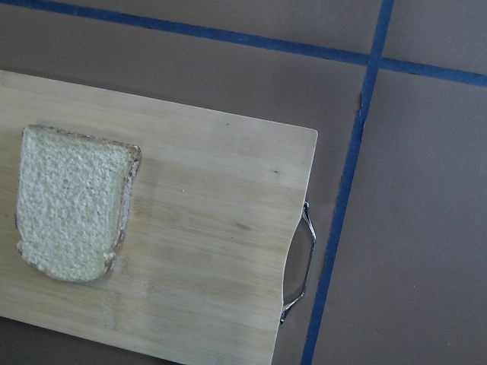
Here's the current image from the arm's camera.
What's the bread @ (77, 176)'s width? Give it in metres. 0.104 metres
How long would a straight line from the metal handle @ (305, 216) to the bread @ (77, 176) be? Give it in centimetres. 21.6 centimetres
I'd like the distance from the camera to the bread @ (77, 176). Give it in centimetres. 32.6 centimetres
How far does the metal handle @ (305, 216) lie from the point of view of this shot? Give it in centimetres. 33.0 centimetres
